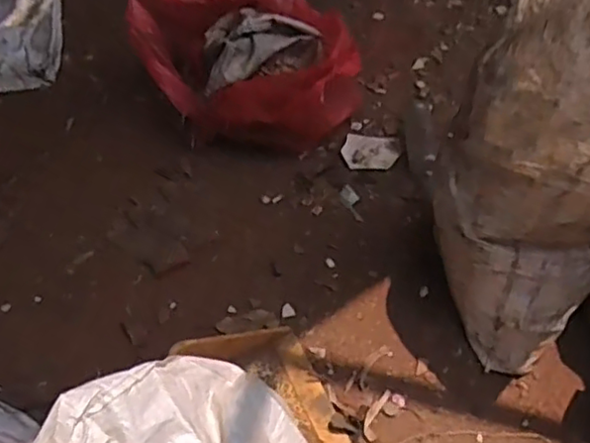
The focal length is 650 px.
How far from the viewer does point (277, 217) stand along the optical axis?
1479 millimetres

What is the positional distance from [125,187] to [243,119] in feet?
1.056

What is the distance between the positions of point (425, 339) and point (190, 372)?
0.491 meters

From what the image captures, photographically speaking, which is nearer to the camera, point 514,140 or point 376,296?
point 514,140

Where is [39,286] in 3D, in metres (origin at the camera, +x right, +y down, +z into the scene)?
(-0.547, 0.139, 1.406)

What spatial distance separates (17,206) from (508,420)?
1172mm

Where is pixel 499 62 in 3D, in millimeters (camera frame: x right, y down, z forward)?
(305, -236, 963)

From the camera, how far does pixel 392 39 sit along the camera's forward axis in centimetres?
180.4

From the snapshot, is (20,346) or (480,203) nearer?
(480,203)

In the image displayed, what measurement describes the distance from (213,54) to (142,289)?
531 millimetres

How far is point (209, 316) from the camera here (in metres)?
1.356

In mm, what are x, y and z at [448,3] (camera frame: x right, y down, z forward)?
(450, -636, 1884)

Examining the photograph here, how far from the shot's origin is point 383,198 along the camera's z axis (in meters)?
1.494

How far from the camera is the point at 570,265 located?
111.2 centimetres

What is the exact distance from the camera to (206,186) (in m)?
1.537

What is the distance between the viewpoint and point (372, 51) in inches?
69.59

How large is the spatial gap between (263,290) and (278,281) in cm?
3.7

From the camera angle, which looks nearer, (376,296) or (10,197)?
(376,296)

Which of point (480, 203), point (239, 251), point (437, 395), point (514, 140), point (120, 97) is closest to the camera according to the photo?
point (514, 140)

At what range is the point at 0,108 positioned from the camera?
5.558ft

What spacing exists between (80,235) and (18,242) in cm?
14.3

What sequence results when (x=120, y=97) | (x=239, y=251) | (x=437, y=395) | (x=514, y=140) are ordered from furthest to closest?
(x=120, y=97) → (x=239, y=251) → (x=437, y=395) → (x=514, y=140)

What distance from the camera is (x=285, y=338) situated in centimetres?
131.5
